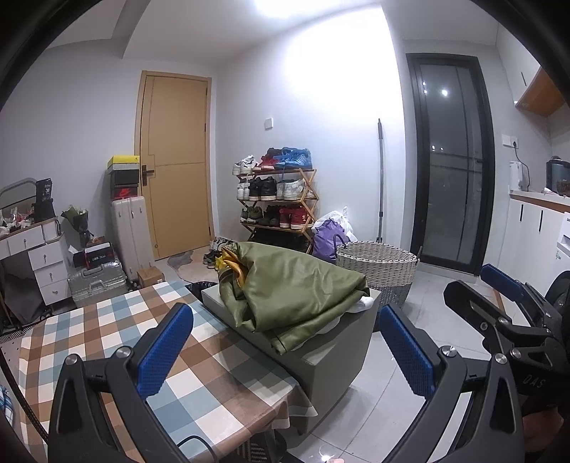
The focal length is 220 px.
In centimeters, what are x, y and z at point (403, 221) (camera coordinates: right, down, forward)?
(63.3, -10.3, 103.8)

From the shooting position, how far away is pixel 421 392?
0.055 m

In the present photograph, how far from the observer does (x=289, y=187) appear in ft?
4.004

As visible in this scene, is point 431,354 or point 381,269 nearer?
point 431,354

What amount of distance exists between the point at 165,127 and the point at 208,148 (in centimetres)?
54.6

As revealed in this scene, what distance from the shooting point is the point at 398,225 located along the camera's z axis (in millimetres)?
1061

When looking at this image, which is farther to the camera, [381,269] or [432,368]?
[381,269]

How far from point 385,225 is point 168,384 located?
116.6cm

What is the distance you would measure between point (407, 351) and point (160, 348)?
0.099 m

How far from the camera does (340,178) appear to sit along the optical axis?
1247 mm

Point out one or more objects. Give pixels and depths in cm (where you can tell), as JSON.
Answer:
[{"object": "grey ottoman", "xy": [331, 353]}, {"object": "door", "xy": [175, 164], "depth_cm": 188.5}, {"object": "checked table", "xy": [107, 335]}, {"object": "woven laundry basket", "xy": [378, 271]}, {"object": "shoe rack", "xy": [278, 203]}]

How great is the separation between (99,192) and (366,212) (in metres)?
2.141

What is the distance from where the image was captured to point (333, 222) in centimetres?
117.0

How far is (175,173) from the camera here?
190.6 cm

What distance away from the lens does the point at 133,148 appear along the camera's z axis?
1.571 meters

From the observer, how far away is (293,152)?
1241 mm

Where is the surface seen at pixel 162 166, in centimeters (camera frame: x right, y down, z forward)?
(-118.1, -72.2, 179.3)
